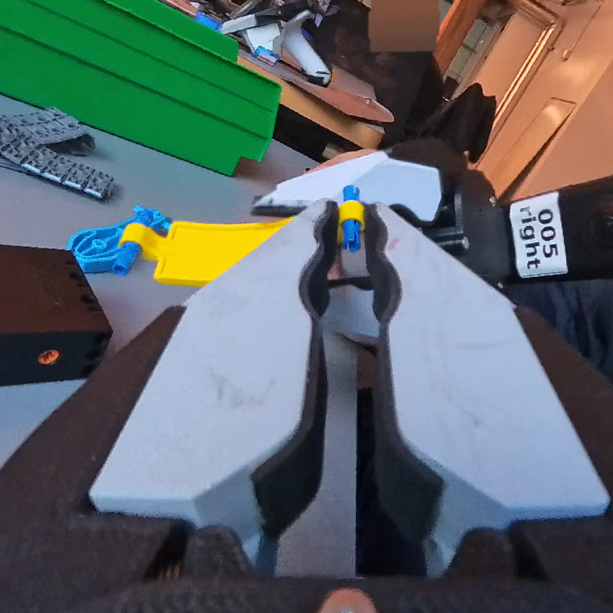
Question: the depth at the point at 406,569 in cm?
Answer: About 24.6 cm from the camera.

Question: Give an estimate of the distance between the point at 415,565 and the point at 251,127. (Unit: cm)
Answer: Looks like 38.0 cm.

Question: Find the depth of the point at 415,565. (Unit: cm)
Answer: That's 24.4 cm.

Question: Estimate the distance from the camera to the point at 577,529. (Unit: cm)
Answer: The point at 577,529 sits about 6.2 cm away.

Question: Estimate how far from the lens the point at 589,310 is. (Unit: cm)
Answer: It's about 38.5 cm away.

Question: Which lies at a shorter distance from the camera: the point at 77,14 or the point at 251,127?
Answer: The point at 77,14.

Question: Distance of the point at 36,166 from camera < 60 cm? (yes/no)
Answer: yes

